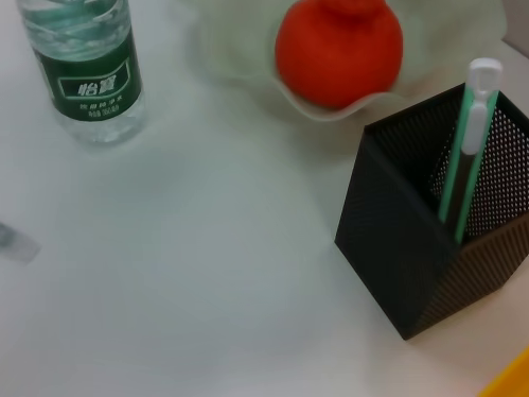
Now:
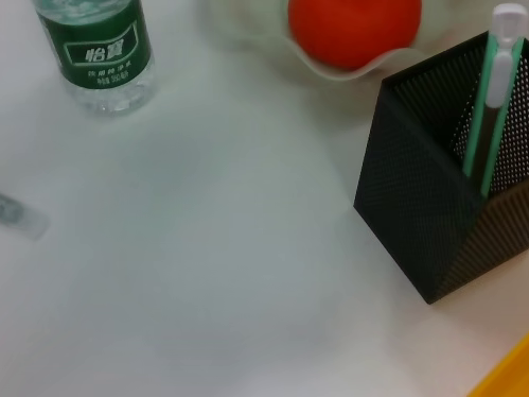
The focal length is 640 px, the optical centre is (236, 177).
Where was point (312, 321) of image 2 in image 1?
[292, 355]
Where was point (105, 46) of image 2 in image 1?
[98, 81]
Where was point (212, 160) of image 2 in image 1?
[198, 193]
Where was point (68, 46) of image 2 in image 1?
[61, 80]
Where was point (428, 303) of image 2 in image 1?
[405, 338]
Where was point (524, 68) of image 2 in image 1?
[498, 118]
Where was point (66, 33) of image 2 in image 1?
[60, 68]
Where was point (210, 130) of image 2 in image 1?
[197, 163]
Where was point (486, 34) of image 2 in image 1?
[462, 86]
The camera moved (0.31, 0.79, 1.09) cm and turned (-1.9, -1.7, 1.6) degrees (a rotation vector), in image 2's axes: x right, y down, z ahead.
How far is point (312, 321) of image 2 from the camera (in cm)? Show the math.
In image 1: (292, 355)
Lens distortion: small
With the camera's turn undone = (292, 355) rotated by (1.9, 1.7, -1.6) degrees = (315, 331)
Shift in y = 331 - 321 = 10 px
Pixels from centre = 331 - 177 = 154 px
Depth = (focal length · move down - pixels from centre · move ahead) / shift = (640 · 0.79 - 154 · 1.09) / 10 = (505.6 - 167.86) / 10 = 337.74 / 10 = 33.8 cm
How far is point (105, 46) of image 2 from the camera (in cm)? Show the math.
In image 1: (98, 81)
Lens distortion: small
With the camera's turn undone = (98, 81) rotated by (1.9, 1.7, -1.6) degrees = (114, 63)
Shift in y = 63 - 46 = 17 px
Pixels from centre = 63 - 177 = -114 px
Depth = (focal length · move down - pixels from centre · move ahead) / shift = (640 · 0.79 - (-114) · 1.09) / 17 = (505.6 - (-124.26)) / 17 = 629.86 / 17 = 37.1 cm
